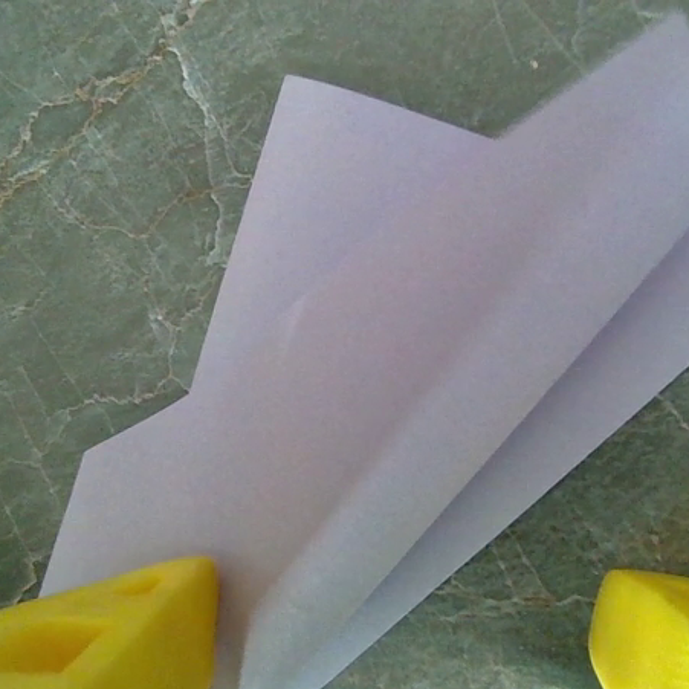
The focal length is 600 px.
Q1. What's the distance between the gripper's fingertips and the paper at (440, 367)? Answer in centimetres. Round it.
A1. 3cm in a straight line.

